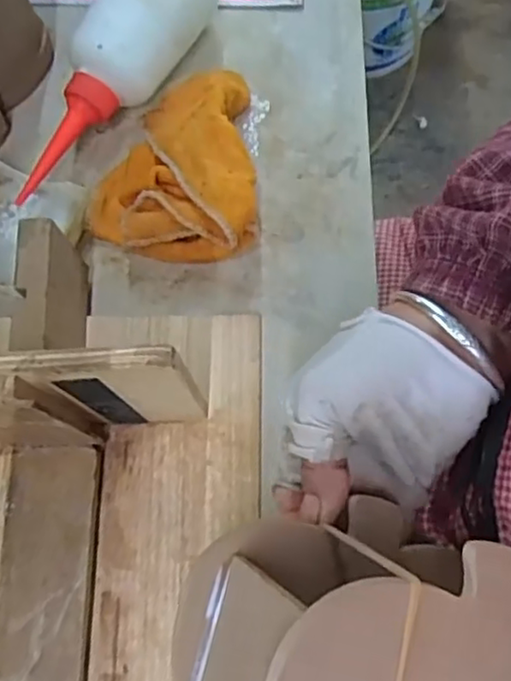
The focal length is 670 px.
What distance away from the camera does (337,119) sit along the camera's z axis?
0.408 meters

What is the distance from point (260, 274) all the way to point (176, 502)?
0.133 m

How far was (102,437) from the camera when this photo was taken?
0.350 meters

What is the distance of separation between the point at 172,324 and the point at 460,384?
6.55 inches

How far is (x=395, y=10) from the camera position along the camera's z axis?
3.351ft

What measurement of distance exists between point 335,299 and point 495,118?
94.6 centimetres

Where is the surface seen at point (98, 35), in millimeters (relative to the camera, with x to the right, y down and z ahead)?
(-87, -170, 370)

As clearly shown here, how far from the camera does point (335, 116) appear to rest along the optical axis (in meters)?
0.409

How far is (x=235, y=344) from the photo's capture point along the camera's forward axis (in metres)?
0.364

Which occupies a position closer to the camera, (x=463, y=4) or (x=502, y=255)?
(x=502, y=255)

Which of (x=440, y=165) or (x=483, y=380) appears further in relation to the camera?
(x=440, y=165)

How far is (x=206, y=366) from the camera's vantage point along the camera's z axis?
35.9 centimetres

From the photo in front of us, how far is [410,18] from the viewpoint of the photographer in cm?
104.7

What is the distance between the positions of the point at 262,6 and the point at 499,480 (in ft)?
1.112

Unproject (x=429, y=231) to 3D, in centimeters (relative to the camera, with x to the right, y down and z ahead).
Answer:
(7.4, -4.7, 27.8)

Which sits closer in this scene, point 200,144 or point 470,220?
point 470,220

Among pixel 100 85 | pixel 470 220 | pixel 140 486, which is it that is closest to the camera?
pixel 470 220

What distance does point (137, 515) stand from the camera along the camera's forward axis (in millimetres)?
338

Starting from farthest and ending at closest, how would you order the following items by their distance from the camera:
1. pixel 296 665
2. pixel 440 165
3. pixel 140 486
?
1. pixel 440 165
2. pixel 140 486
3. pixel 296 665

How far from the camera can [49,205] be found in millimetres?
401

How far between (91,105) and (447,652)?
0.330m

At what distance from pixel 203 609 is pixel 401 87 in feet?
3.594

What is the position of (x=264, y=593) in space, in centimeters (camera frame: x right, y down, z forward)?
(0.3, 8.2, 21.9)
